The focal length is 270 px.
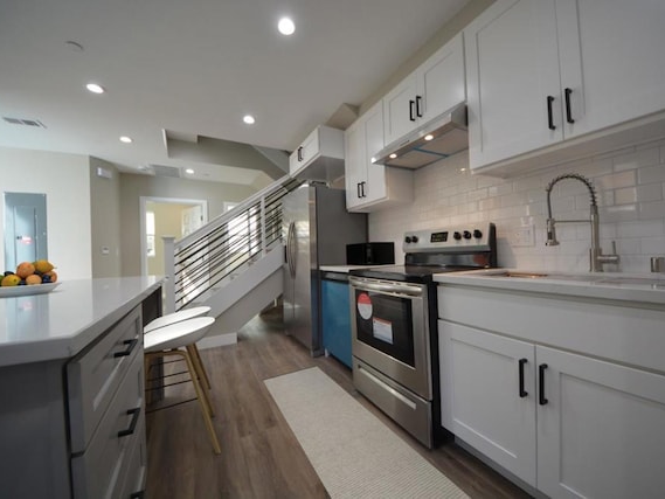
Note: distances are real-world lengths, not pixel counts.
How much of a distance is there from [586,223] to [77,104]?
4387mm

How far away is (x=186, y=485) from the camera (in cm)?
128

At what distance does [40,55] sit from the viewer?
214 centimetres

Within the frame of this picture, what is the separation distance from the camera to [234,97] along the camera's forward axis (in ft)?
8.86

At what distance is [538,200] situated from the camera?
1560 mm

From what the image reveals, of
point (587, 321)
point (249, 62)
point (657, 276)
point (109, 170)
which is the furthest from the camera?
point (109, 170)

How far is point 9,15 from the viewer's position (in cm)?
179

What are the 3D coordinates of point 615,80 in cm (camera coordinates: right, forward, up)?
(114, 103, 68)

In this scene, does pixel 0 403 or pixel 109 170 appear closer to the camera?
pixel 0 403

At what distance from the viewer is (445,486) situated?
1.18m

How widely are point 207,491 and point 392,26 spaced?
9.58 ft

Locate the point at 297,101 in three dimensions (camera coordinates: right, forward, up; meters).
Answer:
(-0.35, 2.78, 1.53)

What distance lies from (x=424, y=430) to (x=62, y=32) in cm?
343

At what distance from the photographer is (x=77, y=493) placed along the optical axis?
1.79 ft

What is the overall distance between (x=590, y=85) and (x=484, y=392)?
142cm

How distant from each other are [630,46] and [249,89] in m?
2.60

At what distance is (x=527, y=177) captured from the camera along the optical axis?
161 centimetres

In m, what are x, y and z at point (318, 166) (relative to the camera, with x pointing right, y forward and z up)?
(-0.16, 3.28, 1.01)

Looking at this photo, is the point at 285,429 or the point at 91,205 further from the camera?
the point at 91,205

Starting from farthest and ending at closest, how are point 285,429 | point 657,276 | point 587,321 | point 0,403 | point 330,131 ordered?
point 330,131 → point 285,429 → point 657,276 → point 587,321 → point 0,403

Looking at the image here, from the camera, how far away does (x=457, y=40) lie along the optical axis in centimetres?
162

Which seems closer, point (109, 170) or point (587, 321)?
point (587, 321)

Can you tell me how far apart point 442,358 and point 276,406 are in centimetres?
121
